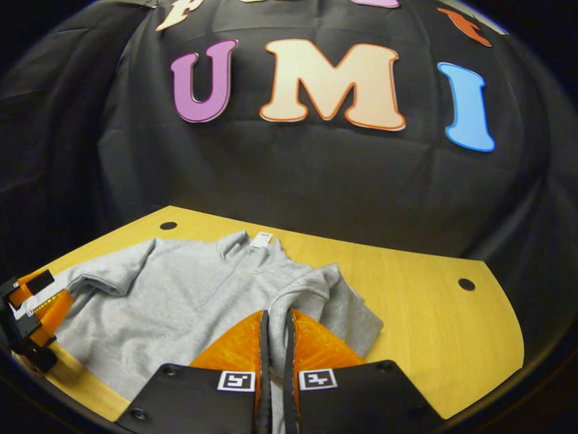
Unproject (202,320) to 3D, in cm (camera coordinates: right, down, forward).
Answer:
(-13.4, 18.6, 28.8)

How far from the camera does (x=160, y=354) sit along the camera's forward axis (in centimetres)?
20.6

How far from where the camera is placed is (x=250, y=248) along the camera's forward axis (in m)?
0.54

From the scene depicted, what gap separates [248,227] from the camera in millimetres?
682

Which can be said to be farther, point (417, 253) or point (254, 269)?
point (417, 253)

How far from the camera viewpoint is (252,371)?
0.07m

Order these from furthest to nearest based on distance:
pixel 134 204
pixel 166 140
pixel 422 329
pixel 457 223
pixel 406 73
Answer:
pixel 134 204 → pixel 166 140 → pixel 457 223 → pixel 406 73 → pixel 422 329

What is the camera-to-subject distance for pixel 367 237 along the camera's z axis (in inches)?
23.71

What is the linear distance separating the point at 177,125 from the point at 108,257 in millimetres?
536

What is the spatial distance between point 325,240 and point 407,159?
1.122ft

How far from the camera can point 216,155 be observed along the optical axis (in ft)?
2.08

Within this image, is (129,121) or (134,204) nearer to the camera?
(129,121)

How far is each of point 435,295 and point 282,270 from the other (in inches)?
13.75

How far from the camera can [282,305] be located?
13.7cm

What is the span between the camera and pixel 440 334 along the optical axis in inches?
10.29

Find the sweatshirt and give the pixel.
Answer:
(169,305)

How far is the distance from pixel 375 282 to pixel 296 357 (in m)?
0.40

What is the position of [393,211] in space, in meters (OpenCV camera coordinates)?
(0.285, -0.017, 0.546)
